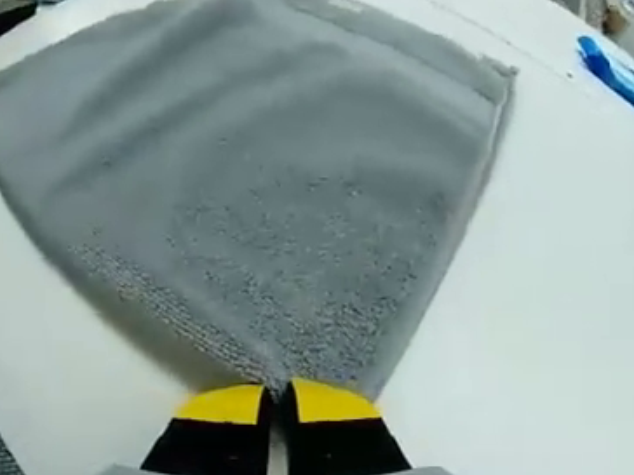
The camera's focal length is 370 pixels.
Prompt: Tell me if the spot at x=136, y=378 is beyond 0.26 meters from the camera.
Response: No.

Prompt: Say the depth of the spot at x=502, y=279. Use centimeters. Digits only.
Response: 17.8

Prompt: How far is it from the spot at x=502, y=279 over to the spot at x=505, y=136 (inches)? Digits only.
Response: 5.1

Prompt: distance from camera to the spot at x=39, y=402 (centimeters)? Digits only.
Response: 11.0

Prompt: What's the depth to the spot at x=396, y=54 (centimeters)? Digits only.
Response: 27.9

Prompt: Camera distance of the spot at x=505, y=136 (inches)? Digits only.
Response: 9.8

